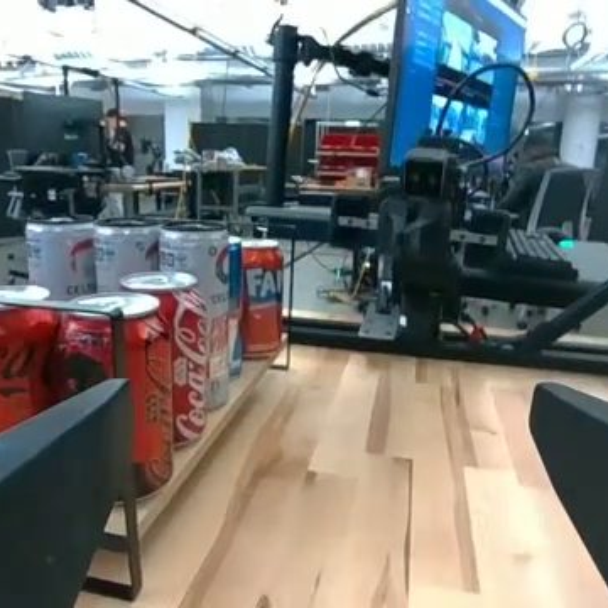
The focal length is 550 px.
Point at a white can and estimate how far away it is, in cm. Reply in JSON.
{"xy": [61, 235], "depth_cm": 45.1}
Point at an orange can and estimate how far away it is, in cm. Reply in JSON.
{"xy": [264, 255], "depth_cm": 56.9}
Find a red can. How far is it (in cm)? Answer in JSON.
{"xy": [0, 335], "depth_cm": 31.4}
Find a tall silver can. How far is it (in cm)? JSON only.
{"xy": [191, 238], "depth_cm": 42.7}
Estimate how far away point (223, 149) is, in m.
5.46
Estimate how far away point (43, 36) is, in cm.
513.2
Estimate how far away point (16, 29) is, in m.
5.09
